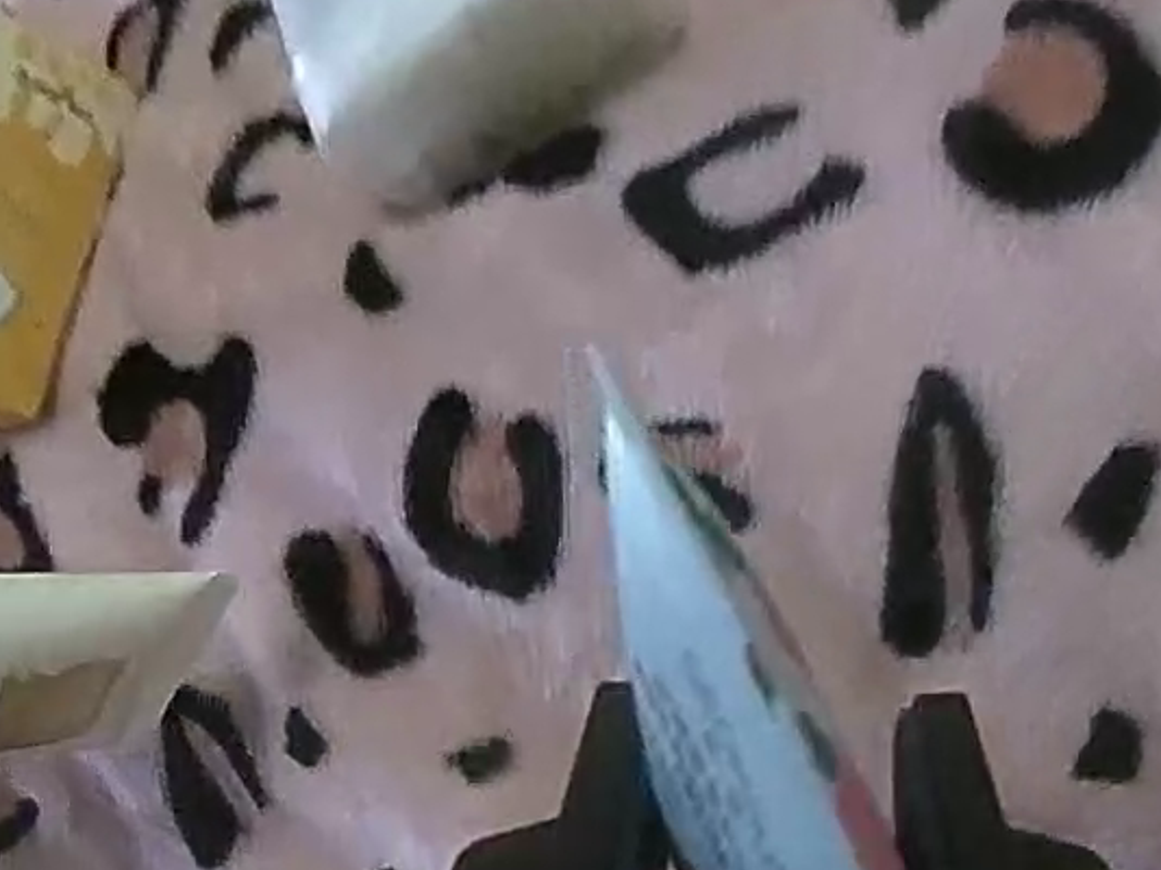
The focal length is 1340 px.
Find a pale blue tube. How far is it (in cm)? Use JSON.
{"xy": [748, 718], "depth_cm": 9.7}
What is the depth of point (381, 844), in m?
0.229
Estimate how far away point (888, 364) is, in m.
0.206
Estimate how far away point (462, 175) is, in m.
0.236
